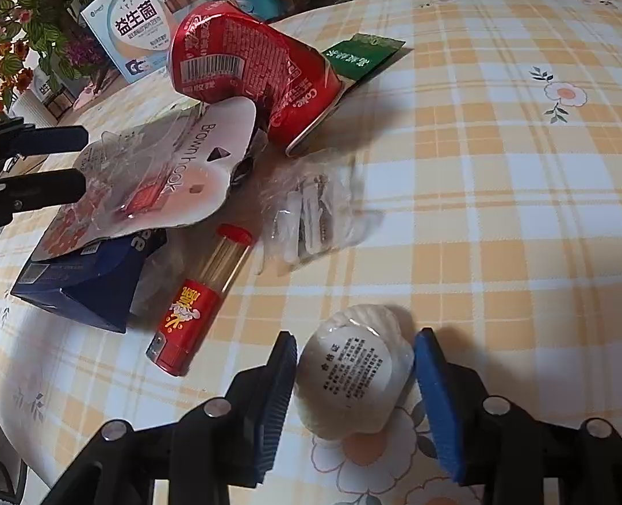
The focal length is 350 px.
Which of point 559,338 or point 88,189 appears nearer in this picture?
point 559,338

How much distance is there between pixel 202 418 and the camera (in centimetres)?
7.5

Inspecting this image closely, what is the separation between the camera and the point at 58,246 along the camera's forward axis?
0.599 feet

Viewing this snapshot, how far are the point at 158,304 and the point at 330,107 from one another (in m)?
0.145

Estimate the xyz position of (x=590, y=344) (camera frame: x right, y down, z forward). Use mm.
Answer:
(102, 35, 98)

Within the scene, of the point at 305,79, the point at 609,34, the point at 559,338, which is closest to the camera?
the point at 559,338

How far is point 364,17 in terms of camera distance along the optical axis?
33.2cm

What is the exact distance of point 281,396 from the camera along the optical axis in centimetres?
9.8

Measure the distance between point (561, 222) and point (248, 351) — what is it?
152 millimetres

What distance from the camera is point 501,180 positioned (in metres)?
0.152

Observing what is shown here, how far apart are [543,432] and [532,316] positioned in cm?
6.2

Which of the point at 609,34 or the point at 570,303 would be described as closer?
the point at 570,303

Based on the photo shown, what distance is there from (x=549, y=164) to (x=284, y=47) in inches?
5.68

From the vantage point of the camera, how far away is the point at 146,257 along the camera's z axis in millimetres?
166

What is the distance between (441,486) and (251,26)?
20.9cm

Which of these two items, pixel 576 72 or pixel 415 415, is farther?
pixel 576 72

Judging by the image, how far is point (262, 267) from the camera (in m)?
0.177

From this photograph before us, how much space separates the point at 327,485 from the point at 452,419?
66mm

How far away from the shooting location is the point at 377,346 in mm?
116

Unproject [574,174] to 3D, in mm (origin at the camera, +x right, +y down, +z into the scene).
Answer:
(129, -40, 137)

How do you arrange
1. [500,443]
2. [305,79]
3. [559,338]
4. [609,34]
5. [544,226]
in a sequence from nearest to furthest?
1. [500,443]
2. [559,338]
3. [544,226]
4. [305,79]
5. [609,34]

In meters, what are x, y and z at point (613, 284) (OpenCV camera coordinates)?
(0.121, 0.013, 0.104)

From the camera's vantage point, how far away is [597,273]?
110 millimetres
